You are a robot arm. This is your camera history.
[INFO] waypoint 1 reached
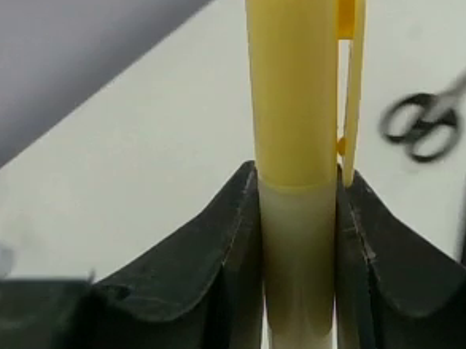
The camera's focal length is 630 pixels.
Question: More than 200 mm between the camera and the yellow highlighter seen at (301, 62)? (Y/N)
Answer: N

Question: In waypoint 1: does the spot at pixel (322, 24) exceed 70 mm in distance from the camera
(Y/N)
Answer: Y

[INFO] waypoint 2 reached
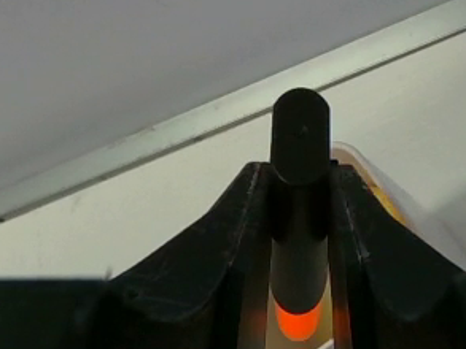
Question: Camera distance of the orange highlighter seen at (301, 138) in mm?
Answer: 129 mm

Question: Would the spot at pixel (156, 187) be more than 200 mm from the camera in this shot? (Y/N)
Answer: Y

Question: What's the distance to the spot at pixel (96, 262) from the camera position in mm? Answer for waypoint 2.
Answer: 428 mm

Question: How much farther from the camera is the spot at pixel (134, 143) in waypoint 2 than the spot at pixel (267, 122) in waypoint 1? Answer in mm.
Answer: 346 mm

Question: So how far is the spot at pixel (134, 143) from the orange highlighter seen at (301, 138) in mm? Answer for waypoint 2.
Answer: 329 mm

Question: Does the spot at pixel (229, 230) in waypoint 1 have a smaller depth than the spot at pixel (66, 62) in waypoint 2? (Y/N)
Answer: Y

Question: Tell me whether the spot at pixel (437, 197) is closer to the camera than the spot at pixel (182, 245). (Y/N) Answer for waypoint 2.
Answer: N

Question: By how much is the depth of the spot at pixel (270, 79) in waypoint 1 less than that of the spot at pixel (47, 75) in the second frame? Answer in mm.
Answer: 274 mm

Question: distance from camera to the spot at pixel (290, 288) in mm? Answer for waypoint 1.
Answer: 120 mm

